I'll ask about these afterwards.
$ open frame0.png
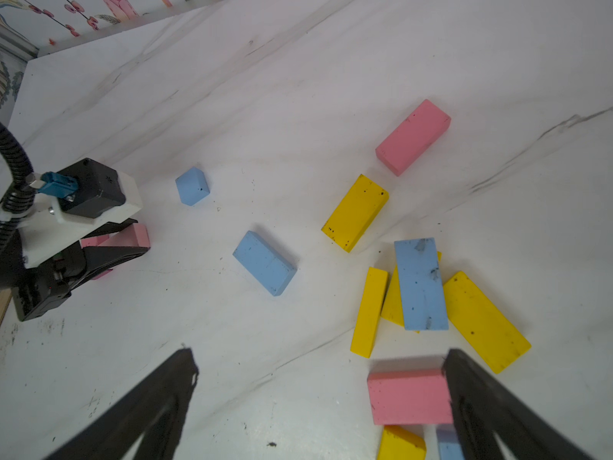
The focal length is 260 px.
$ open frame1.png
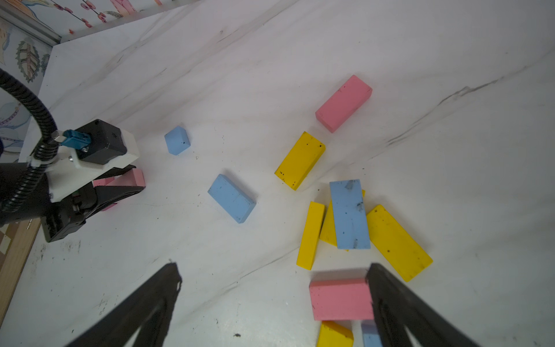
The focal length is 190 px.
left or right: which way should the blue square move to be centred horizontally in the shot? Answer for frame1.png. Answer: right
